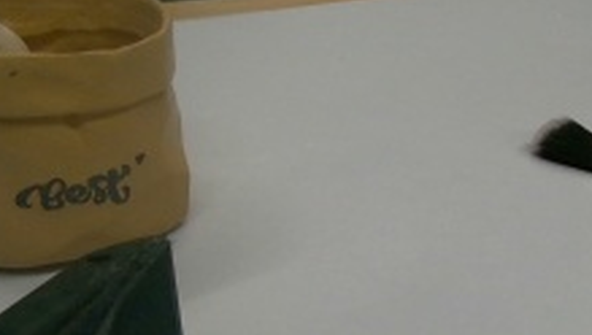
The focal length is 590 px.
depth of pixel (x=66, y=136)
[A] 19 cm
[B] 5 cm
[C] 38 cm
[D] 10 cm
[A] 19 cm
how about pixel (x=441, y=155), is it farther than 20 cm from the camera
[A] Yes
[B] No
[A] Yes
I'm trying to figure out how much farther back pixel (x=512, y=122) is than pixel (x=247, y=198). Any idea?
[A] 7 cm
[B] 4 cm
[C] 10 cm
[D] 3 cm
[A] 7 cm
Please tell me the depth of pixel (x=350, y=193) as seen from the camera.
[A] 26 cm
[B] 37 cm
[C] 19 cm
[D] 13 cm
[A] 26 cm
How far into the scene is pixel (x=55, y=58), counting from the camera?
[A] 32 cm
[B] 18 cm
[B] 18 cm
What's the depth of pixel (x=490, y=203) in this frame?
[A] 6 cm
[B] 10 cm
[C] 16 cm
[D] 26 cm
[D] 26 cm
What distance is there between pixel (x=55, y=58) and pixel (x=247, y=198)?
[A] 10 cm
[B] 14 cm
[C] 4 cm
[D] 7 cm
[A] 10 cm
